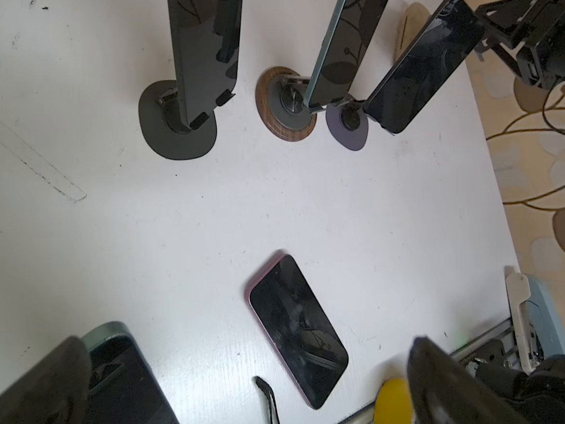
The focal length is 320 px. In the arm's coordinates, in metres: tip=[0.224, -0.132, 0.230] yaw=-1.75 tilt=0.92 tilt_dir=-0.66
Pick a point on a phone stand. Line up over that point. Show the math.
Phone stand: at (287, 118)
Going straight down, the gripper lands at: (117, 309)
Gap right in the picture ≈ 0.169 m
Gap up in the picture ≈ 0.198 m
Picture right, in the arm's axes = (cos(yaw), sin(yaw)) = (cos(-1.75), sin(-1.75)) = (-0.178, -0.984)
Picture up, in the arm's axes = (-sin(yaw), cos(yaw)) = (0.984, -0.178)
Move = gap right × picture right + gap up × picture up = 0.169 × (-0.178, -0.984) + 0.198 × (0.984, -0.178) = (0.165, -0.202) m
Goal = tip + move = (0.224, -0.132) + (0.165, -0.202) = (0.389, -0.334) m
Length of the move = √(0.165² + (-0.202)²) = 0.261 m
Lined up to begin with (within 0.02 m)? 0.261 ≥ 0.02, so no
